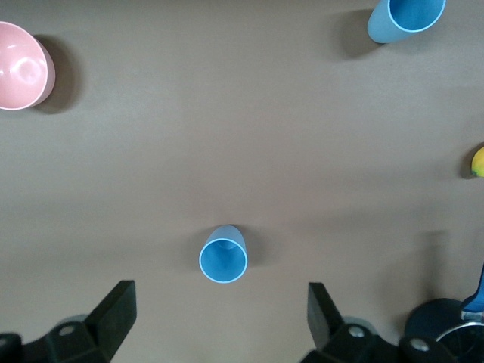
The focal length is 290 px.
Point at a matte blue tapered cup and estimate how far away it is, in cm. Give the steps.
Position in the image: (398, 13)
Opposite edges: (368, 21), (435, 21)
Apparent size = 435 - 368 = 67 px
True size ≈ 10.2 cm
Depth = focal length × true size / apparent size = 290 × 10.2 / 67 = 44.1 cm
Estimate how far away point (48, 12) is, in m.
0.500
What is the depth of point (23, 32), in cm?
47.1
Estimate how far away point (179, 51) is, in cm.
50.9
